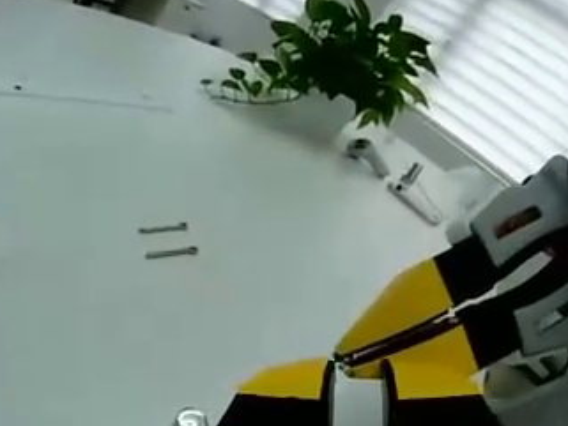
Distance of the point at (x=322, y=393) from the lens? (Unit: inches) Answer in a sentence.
Along the camera's viewing axis, the point at (x=322, y=393) is 3.6 inches out.
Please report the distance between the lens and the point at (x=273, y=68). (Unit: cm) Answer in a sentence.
The distance between the lens and the point at (x=273, y=68) is 76.4 centimeters.
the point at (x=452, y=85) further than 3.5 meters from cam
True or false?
false
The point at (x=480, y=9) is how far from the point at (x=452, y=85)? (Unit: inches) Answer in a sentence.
The Euclidean distance from the point at (x=452, y=85) to the point at (x=480, y=9) measures 24.0 inches.
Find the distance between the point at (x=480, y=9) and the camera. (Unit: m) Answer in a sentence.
The point at (x=480, y=9) has a depth from the camera of 2.022 meters.
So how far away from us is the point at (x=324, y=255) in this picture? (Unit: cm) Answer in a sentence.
The point at (x=324, y=255) has a depth from the camera of 43.6 centimeters.
